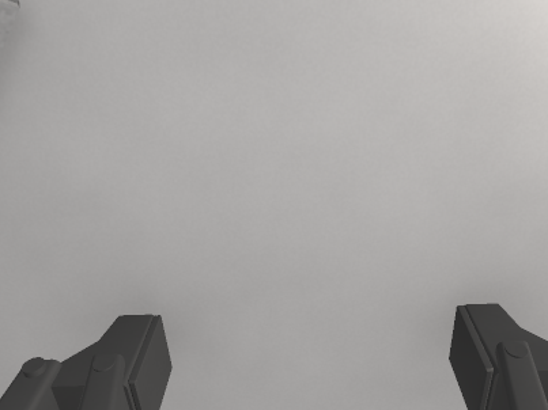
the point at <400, 220> distance from viewpoint: 120 millimeters.
the point at <448, 84> to the point at <242, 272> dist: 68 millimeters.
the point at <167, 147> to the point at <507, 170> straight line: 81 millimeters.
camera range to the point at <448, 84>: 109 millimeters.
the point at <219, 26> observed depth: 108 millimeters.
the point at <167, 147> depth from viewpoint: 118 millimeters.
